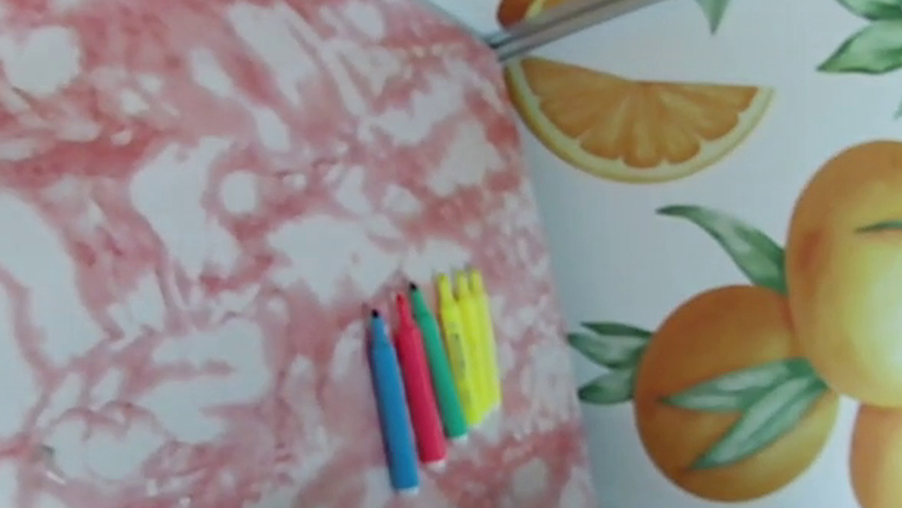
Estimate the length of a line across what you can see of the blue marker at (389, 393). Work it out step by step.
Physical size ≈ 11.8 cm
Opposite edges: (375, 312), (407, 490)
Size in the image = √((407 - 375)² + (490 - 312)²) = 181 px
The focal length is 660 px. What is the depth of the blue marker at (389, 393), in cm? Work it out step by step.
Depth = focal length × physical size / size in the image = 660 × 11.8 / 181 = 43.0 cm
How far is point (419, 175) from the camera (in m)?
0.53
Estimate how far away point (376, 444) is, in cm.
40.1
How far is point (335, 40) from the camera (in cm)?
47.4
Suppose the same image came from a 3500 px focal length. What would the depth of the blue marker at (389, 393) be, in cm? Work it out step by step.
Depth = focal length × physical size / size in the image = 3500 × 11.8 / 181 = 228.2 cm
